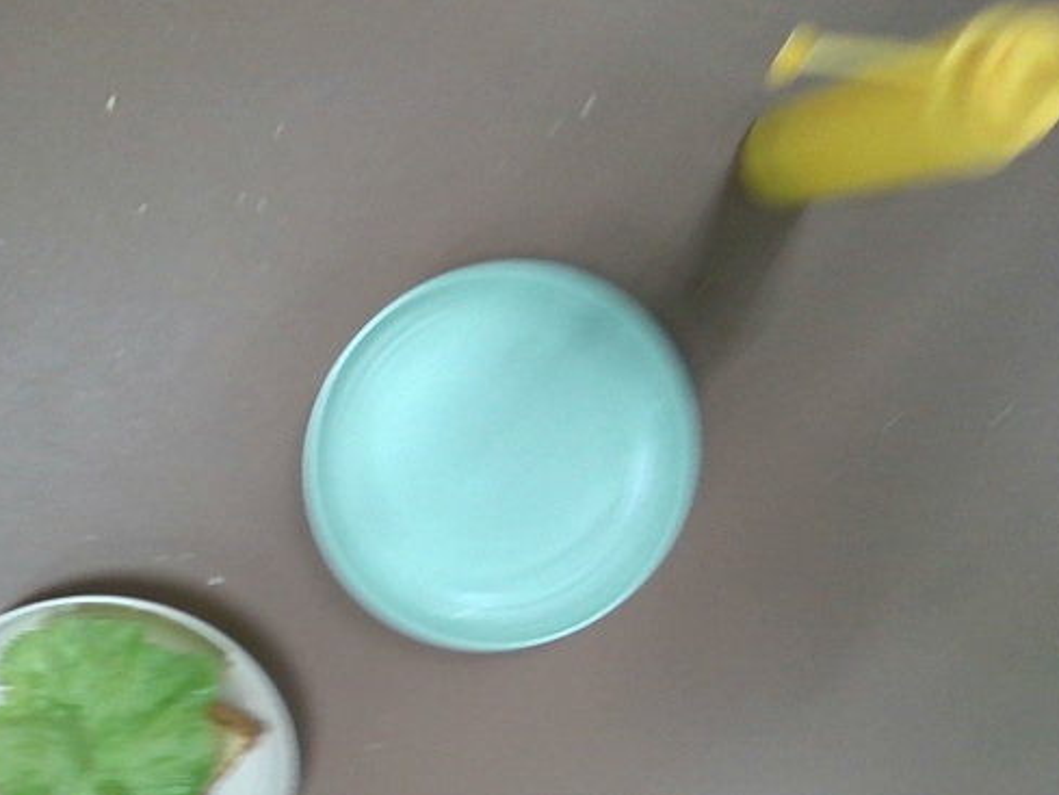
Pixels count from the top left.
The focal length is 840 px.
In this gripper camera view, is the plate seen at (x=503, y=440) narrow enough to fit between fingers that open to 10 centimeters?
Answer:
no
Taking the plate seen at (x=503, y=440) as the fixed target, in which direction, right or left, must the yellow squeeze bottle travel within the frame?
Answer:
left
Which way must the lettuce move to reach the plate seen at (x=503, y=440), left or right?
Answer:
right
